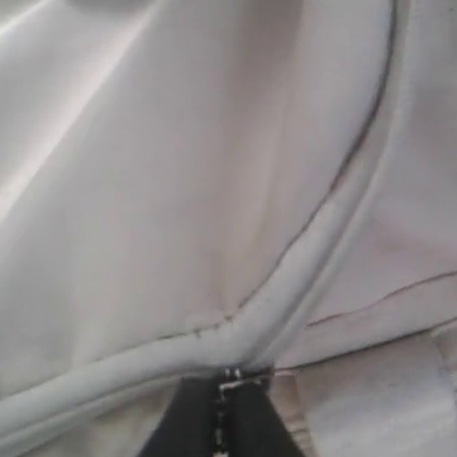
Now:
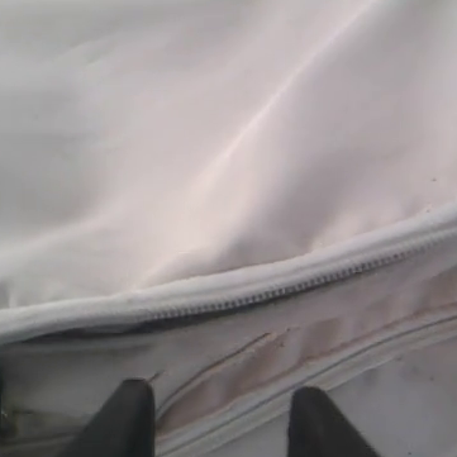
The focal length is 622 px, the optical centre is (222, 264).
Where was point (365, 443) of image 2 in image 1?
on the gripper
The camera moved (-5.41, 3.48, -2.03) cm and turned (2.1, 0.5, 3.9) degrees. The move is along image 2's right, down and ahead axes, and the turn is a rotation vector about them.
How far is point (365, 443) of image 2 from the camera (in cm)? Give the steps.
In image 1: it moves with the camera, so can't triangulate
Estimated depth ≈ 9.3 cm
